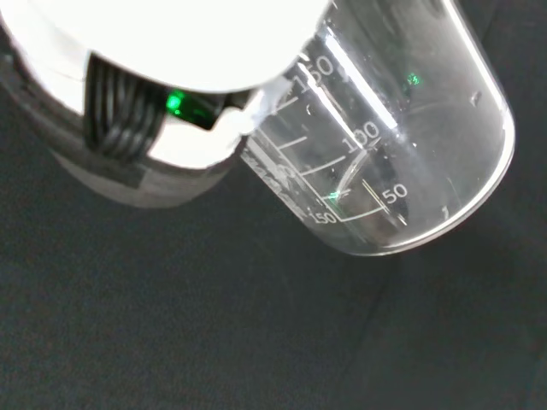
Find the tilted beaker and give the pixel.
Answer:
[402, 144]

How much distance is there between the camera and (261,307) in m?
0.31

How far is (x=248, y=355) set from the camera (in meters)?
0.31

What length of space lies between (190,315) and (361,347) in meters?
0.13

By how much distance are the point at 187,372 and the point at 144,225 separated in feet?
0.29

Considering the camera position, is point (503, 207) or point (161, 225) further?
point (503, 207)

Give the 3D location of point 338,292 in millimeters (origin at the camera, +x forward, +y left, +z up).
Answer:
(345, -41, -58)

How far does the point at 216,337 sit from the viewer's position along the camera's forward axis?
0.30 meters

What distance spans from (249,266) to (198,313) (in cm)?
3.9

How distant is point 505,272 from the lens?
1.456ft

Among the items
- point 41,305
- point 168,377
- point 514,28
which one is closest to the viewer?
point 41,305

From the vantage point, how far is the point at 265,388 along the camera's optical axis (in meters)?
0.32

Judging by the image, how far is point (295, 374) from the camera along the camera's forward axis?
1.093 ft

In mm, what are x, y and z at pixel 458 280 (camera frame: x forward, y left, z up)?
(412, -143, -59)

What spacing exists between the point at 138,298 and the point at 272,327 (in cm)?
8.8

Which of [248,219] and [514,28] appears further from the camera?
[514,28]

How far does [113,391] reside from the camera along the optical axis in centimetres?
27.0

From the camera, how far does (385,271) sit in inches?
14.45
